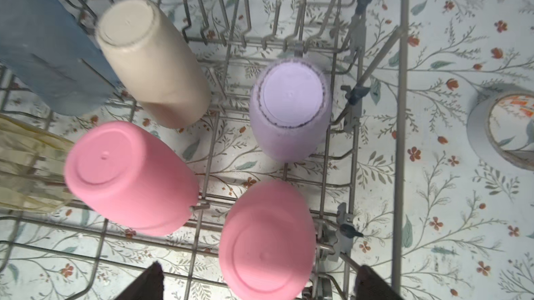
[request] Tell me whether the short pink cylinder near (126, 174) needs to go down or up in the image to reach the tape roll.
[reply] up
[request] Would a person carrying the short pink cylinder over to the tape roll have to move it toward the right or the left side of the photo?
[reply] right
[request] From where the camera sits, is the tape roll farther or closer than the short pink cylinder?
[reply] farther
